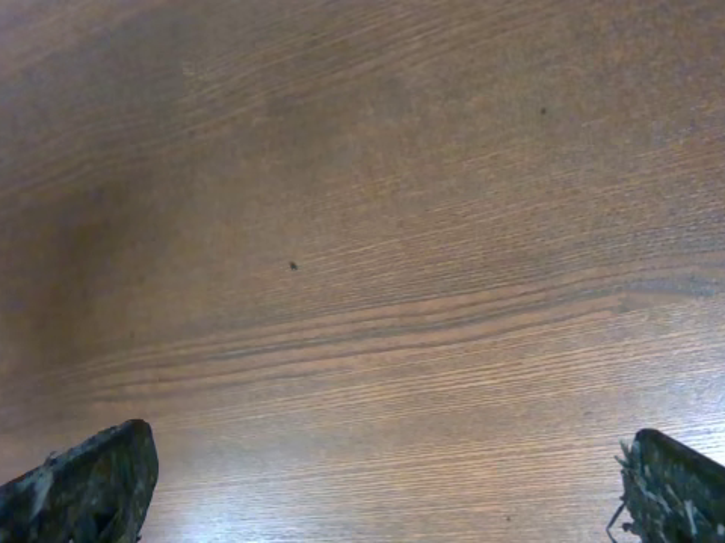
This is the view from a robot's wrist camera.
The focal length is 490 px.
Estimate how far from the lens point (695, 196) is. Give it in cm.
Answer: 24.9 cm
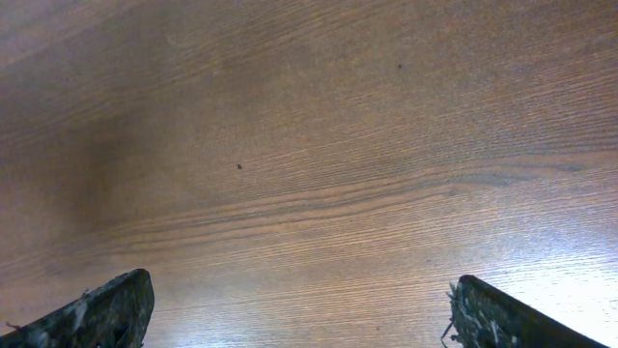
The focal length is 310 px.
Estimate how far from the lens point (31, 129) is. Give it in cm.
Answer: 39.6 cm
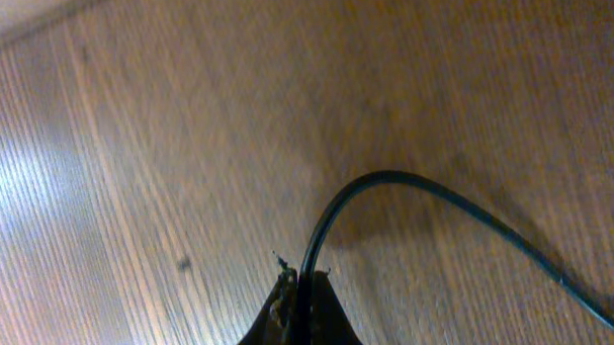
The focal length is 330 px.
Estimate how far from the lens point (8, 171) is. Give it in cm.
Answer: 13.1 cm
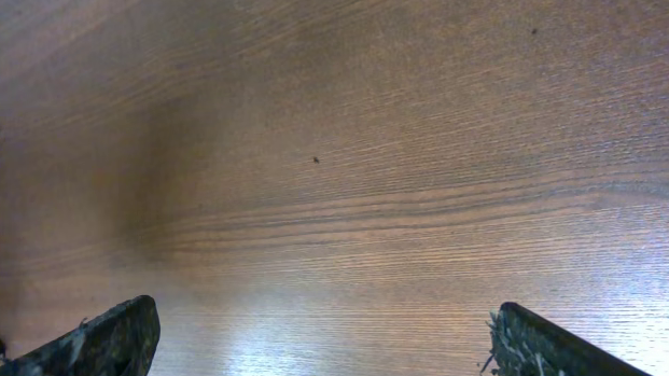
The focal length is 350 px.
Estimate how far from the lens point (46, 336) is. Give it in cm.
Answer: 50.4 cm
